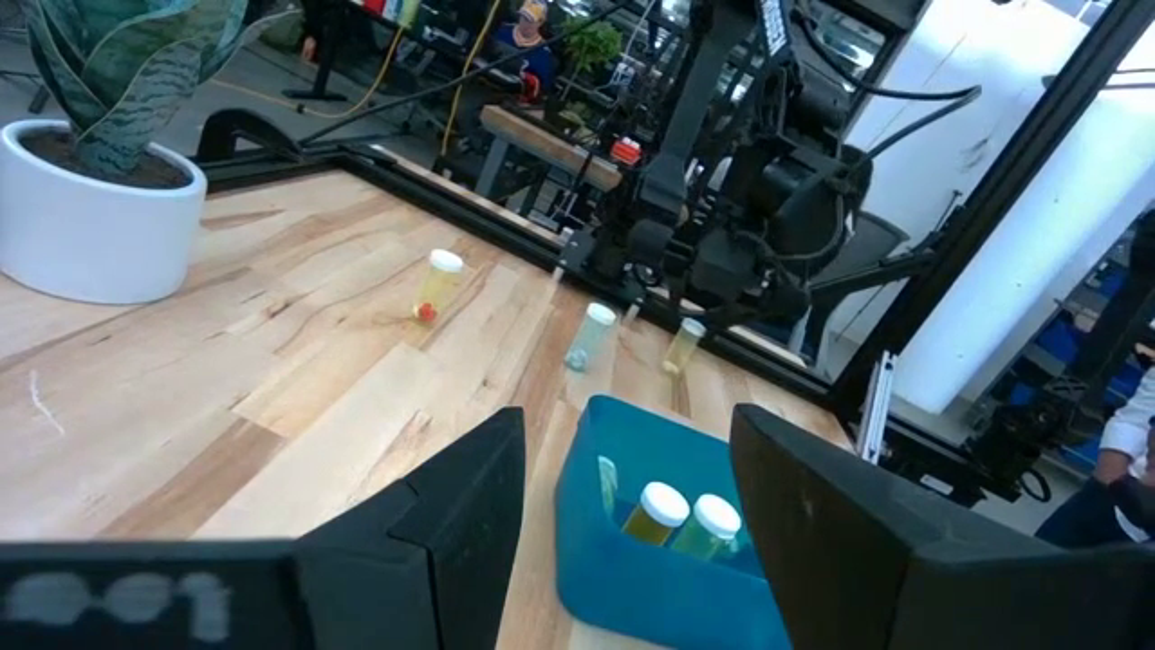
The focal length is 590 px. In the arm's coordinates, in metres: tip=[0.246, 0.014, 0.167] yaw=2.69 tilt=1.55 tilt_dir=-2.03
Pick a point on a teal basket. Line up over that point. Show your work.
Teal basket: at (679, 602)
Going straight down, the gripper lands: below the image
Offset right in the image: about 0.118 m
Offset up in the image: about 0.139 m
Image right, in the arm's axes = (cos(yaw), sin(yaw)) = (cos(2.69), sin(2.69)) = (-0.900, 0.436)
Image up, in the arm's axes = (-sin(yaw), cos(yaw)) = (-0.436, -0.900)
Move = offset right * image right + offset up * image up = 0.118 * (-0.900, 0.436) + 0.139 * (-0.436, -0.900) = (-0.167, -0.074) m
Goal = tip + move = (0.246, 0.014) + (-0.167, -0.074) = (0.079, -0.060) m
Distance to move = sqrt((-0.167)^2 + (-0.074)^2) = 0.183 m
Lined up already (within 0.02 m)? 0.183 >= 0.02, so no
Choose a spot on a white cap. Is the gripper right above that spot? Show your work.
White cap: at (663, 502)
Going straight down, the gripper lands: below the image
Offset right in the image: about 0.094 m
Offset up in the image: about 0.169 m
Image right, in the arm's axes = (cos(yaw), sin(yaw)) = (cos(2.69), sin(2.69)) = (-0.900, 0.436)
Image up, in the arm's axes = (-sin(yaw), cos(yaw)) = (-0.436, -0.900)
Move = offset right * image right + offset up * image up = 0.094 * (-0.900, 0.436) + 0.169 * (-0.436, -0.900) = (-0.158, -0.111) m
Goal = tip + move = (0.246, 0.014) + (-0.158, -0.111) = (0.088, -0.097) m
Distance to move = sqrt((-0.158)^2 + (-0.111)^2) = 0.193 m
Lined up (within 0.02 m)? 0.193 >= 0.02, so no
